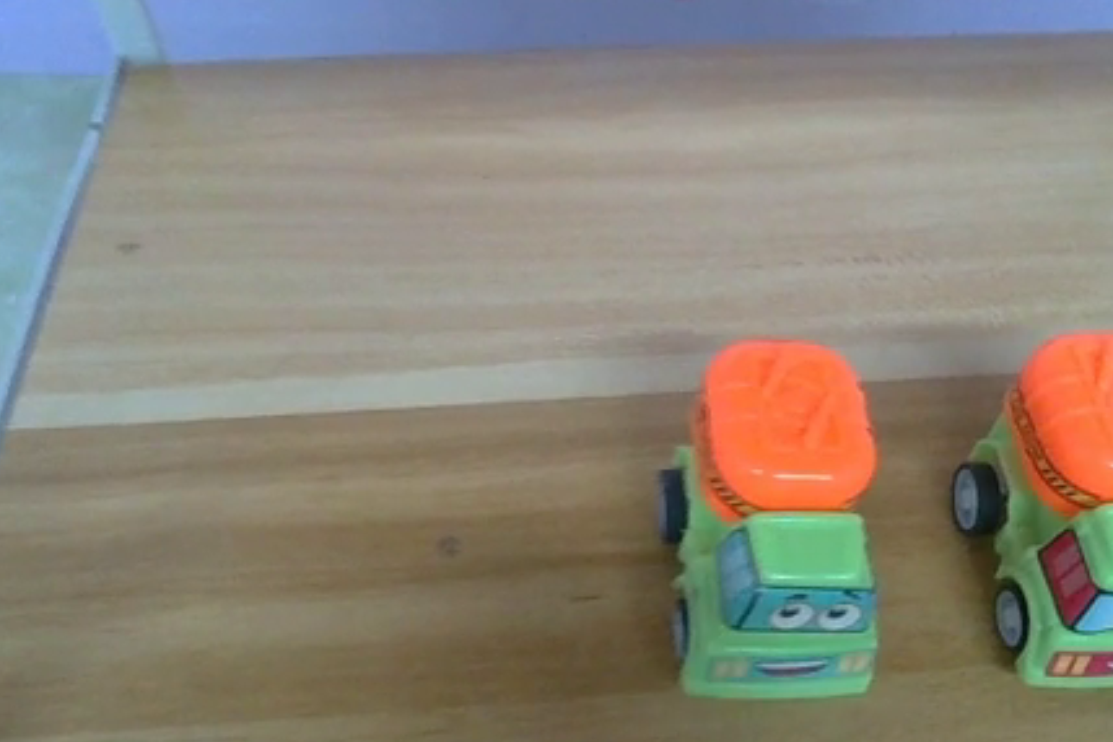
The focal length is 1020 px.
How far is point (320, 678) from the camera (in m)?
0.16
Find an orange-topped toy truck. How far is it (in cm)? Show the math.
Position in the image: (1096, 455)
Edge pixels: (1068, 335), (1104, 686)
Span in pixels = √((1104 - 1068)² + (686 - 335)²) = 353 px
Actual span ≈ 5.5 cm
Distance from the camera = focal length × actual span / span in pixels = 1020 × 5.5 / 353 = 15.9 cm
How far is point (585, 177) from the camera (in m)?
0.24
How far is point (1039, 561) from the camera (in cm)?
15.8
